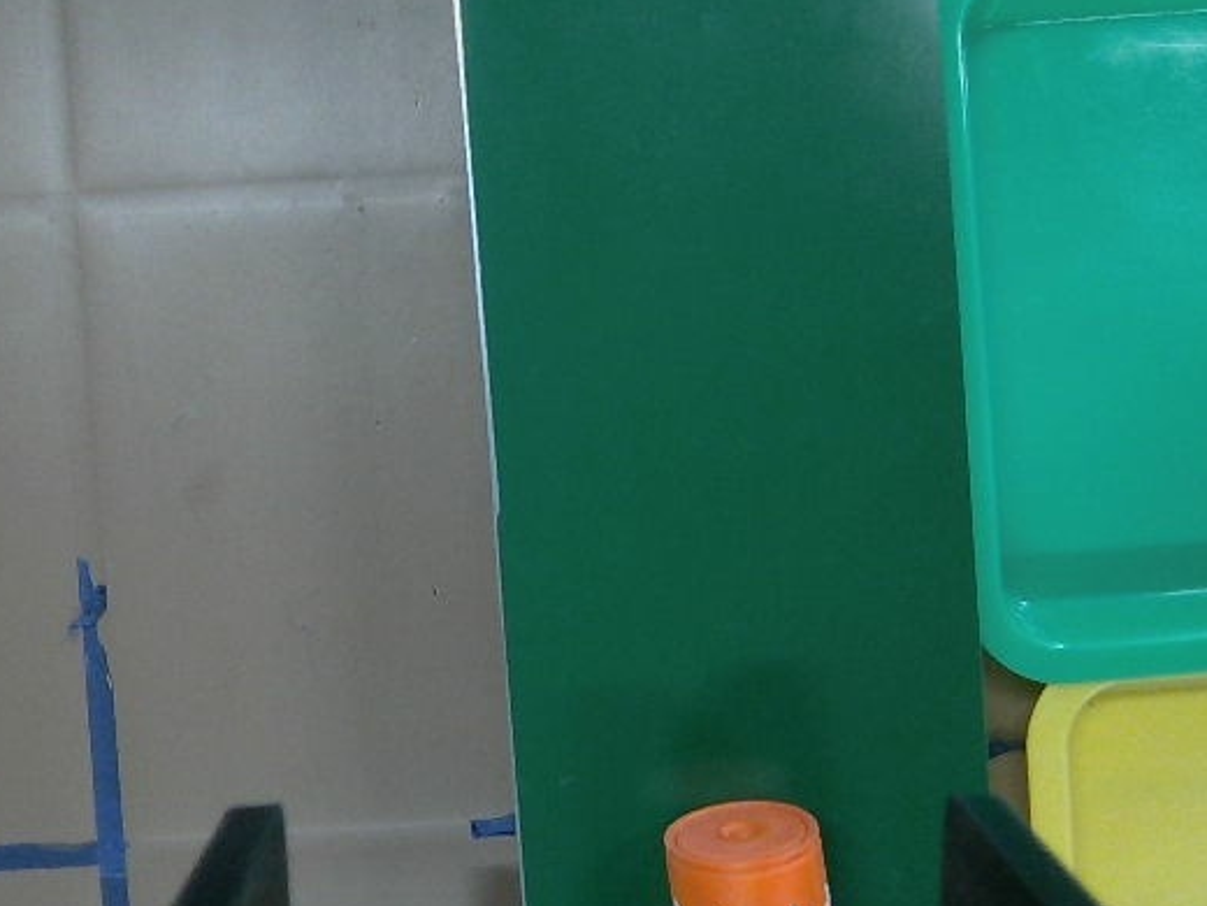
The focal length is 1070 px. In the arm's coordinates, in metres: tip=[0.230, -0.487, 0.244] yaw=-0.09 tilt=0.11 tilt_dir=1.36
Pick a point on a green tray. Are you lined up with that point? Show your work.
Green tray: at (1106, 47)
Going straight down, the gripper lands at: (564, 634)
Error right in the image ≈ 0.209 m
Error up in the image ≈ 0.203 m
Image right, in the arm's axes = (cos(yaw), sin(yaw)) = (cos(-0.09), sin(-0.09)) = (0.996, -0.090)
Image up, in the arm's axes = (-sin(yaw), cos(yaw)) = (0.090, 0.996)
Move = error right × image right + error up × image up = 0.209 × (0.996, -0.090) + 0.203 × (0.090, 0.996) = (0.226, 0.183) m
Goal = tip + move = (0.230, -0.487) + (0.226, 0.183) = (0.456, -0.304) m
Distance to move = √(0.226² + 0.183²) = 0.291 m
Lined up (within 0.02 m)? 0.291 ≥ 0.02, so no
